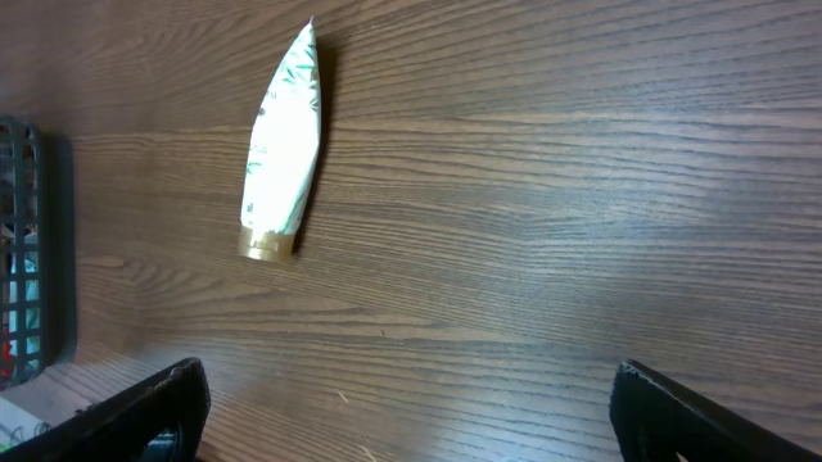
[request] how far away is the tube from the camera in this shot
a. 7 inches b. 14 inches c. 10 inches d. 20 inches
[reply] b.
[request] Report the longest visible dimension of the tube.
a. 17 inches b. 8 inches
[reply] b.
